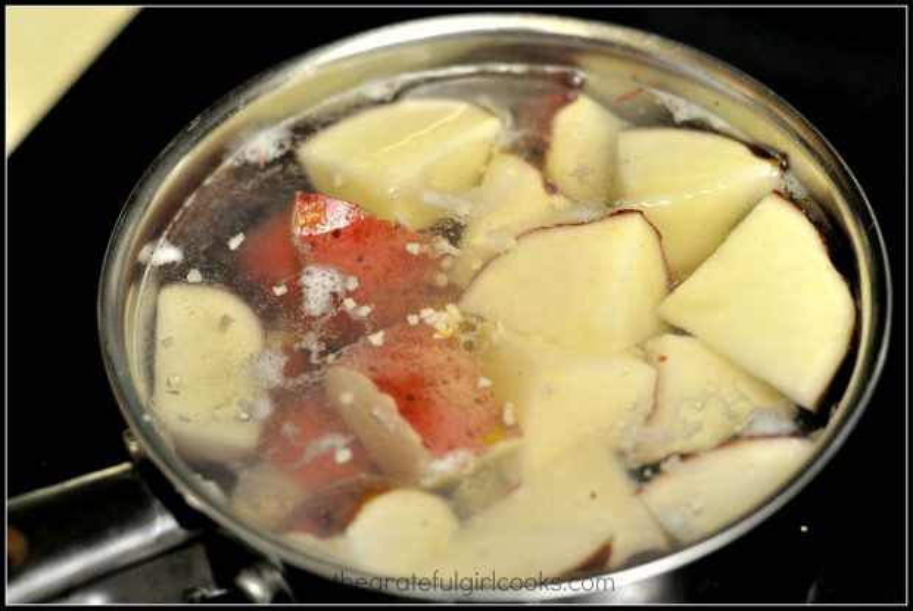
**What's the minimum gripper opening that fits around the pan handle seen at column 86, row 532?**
Somewhere near 2.2 centimetres.

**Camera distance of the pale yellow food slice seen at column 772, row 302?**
39.3 centimetres from the camera.

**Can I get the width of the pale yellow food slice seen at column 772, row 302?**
4.3 centimetres wide.

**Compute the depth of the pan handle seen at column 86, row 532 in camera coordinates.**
The pan handle seen at column 86, row 532 sits about 36.0 centimetres away.

